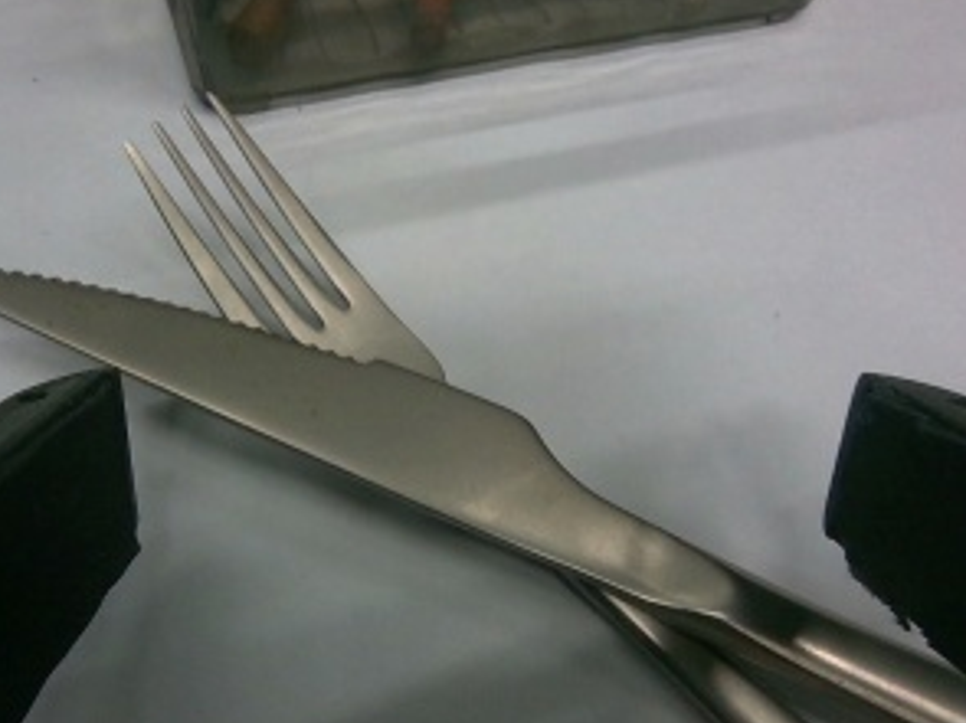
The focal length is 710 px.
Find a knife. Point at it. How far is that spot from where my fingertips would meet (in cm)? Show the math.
Where the fingertips would meet: at (473, 418), depth ≈ 11.4 cm
Knife: at (391, 426), depth ≈ 9.9 cm
Ahead = object depth - fingertip depth = 9.9 - 11.4 = -1.5 cm
Right of the fingertips ≈ -1.3 cm
Down from the fingertips ≈ 0.0 cm
Total distance = sqrt(ahead^2 + right^2 + down^2) = sqrt((-1.5)^2 + (-1.3)^2 + 0.0^2) = 2.0 cm
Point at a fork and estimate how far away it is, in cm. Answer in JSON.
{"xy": [338, 318], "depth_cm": 12.7}
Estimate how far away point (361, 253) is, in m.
0.136
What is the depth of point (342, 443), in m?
0.108
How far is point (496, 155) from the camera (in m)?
0.149
